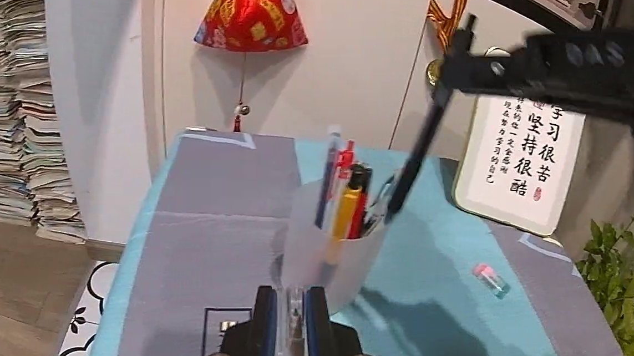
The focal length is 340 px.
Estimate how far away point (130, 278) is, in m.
0.276
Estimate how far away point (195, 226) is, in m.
0.341
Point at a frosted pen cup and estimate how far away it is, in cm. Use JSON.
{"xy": [315, 259], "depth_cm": 24.2}
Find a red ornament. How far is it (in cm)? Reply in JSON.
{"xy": [254, 16], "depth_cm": 44.0}
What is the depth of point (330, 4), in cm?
56.3
